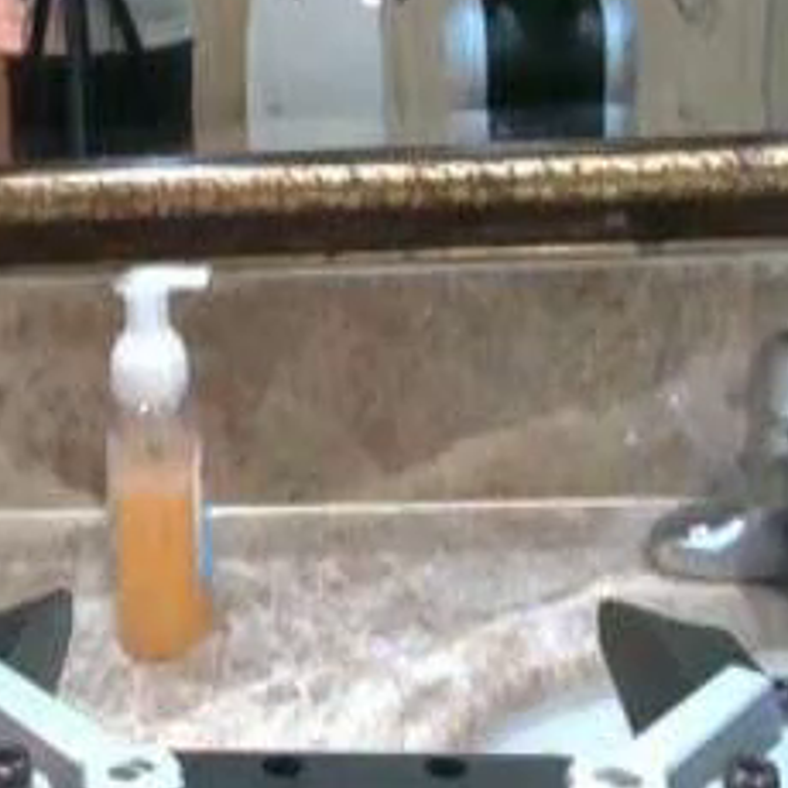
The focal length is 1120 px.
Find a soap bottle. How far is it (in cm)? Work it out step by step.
Pixel: (155, 505)
Endpoints: (107, 464), (199, 463)
Apparent size = √((199 − 107)² + (464 − 463)²) = 92 px
Real size ≈ 4.5 cm
Distance from the camera = focal length × real size ÷ apparent size = 1120 × 4.5 ÷ 92 = 54.8 cm
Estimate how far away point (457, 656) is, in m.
0.532
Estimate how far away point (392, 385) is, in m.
0.640
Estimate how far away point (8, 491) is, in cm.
66.6
